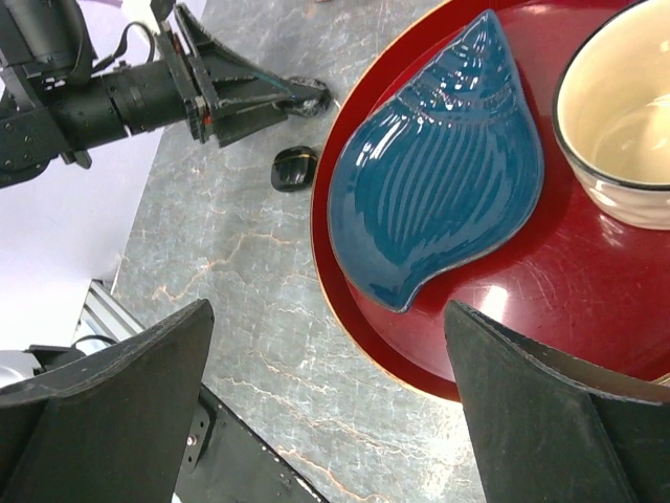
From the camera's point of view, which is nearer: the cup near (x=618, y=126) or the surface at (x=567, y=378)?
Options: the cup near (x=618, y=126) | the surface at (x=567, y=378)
the surface at (x=567, y=378)
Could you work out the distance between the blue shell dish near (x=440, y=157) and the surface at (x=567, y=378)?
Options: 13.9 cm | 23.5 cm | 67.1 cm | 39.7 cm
23.5 cm
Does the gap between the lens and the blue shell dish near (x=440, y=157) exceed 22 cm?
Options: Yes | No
Yes
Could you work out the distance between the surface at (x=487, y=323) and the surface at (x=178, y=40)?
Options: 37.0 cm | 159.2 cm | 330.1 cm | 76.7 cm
37.0 cm
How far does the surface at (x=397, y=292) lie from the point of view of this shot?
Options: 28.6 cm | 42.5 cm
28.6 cm
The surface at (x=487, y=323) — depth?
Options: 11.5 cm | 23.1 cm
11.5 cm
